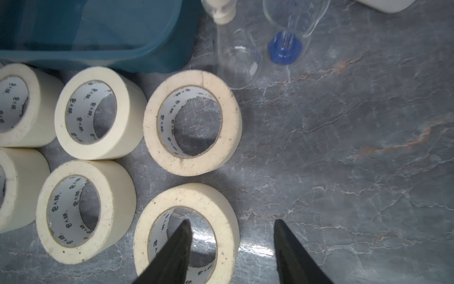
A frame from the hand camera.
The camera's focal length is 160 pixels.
the art tape roll at pixel 70,241 left-right relation to gripper	left
the art tape roll at pixel 70,241 depth along approach from the jaw tips (inches)	2.5
Gripper-view vertical move to the art tape roll at pixel 70,241	down
